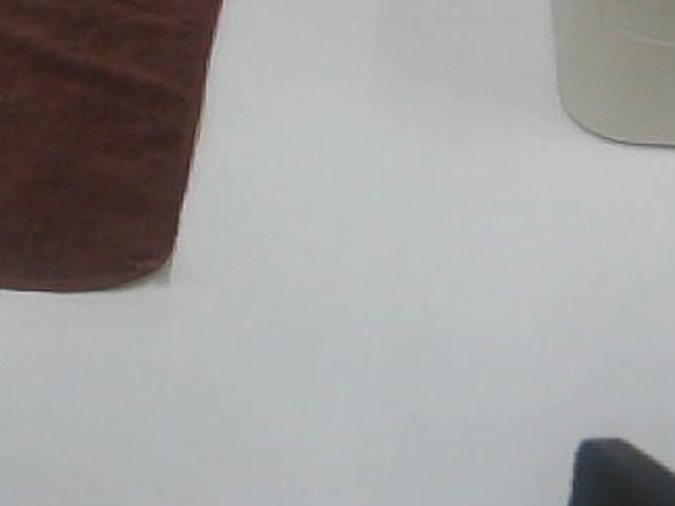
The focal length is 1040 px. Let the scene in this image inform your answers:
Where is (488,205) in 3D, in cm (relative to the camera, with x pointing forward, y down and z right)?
(42.5, -1.9, 6.0)

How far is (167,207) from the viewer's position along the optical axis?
0.414 meters

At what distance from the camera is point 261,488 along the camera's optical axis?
1.144ft

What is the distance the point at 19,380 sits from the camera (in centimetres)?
36.8

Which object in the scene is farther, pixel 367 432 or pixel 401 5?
pixel 401 5

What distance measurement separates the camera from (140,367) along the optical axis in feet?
1.224

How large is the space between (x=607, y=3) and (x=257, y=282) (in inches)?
6.59

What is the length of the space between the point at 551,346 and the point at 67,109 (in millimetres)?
219

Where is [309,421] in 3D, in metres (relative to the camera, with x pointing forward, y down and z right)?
(0.364, 0.059, -0.010)

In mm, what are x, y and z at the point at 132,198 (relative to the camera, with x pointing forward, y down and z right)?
(413, -22, -82)

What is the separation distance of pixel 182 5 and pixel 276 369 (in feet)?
0.641

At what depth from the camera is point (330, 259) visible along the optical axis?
0.404 m

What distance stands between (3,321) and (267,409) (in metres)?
0.106

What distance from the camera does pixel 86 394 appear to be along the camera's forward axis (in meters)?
0.366

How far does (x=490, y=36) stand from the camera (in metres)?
0.484

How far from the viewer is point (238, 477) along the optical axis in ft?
1.151

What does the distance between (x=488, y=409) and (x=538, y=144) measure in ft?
0.423

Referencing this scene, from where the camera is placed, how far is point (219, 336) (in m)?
0.382

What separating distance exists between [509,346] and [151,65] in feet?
0.651

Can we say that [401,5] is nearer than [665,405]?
No
